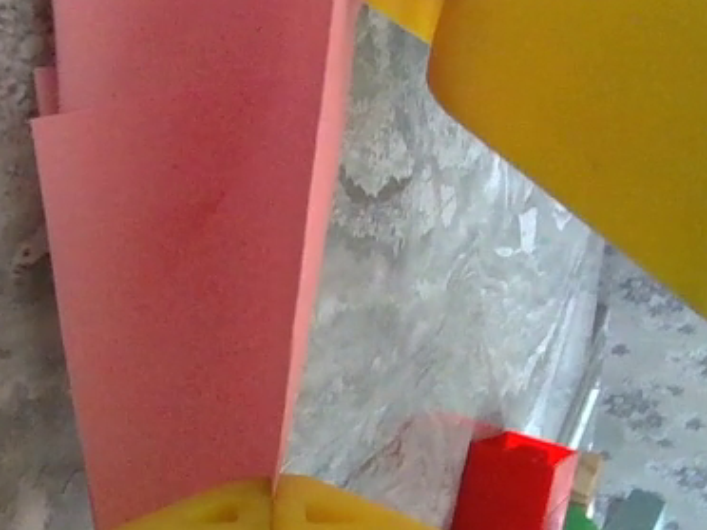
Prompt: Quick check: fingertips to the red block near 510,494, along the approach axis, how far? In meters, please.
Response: 0.140 m.

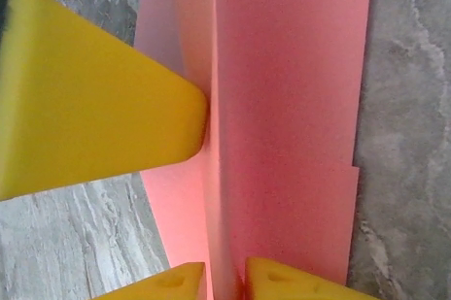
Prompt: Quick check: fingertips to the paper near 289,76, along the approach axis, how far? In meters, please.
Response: 0.022 m.

